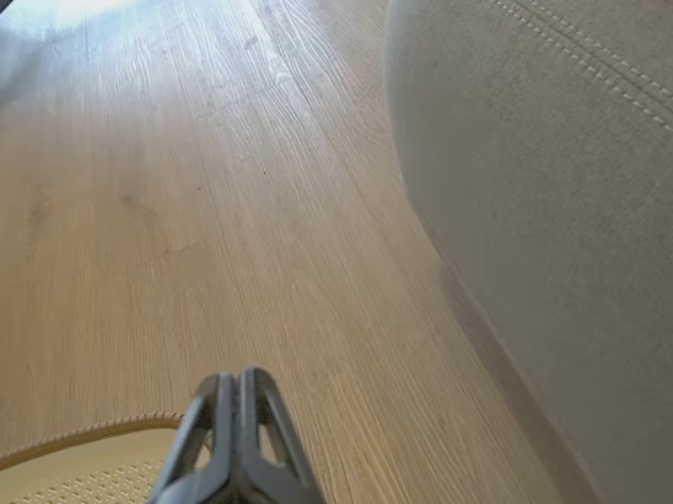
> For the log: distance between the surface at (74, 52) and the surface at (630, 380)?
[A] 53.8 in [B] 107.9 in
A
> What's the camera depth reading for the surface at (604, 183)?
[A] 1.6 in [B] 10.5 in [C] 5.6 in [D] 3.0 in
B
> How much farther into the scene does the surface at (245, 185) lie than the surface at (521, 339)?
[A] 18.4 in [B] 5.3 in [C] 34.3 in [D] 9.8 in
A
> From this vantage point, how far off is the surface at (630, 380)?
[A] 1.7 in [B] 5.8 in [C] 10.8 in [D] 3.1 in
C
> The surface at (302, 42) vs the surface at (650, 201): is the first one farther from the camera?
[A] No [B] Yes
B
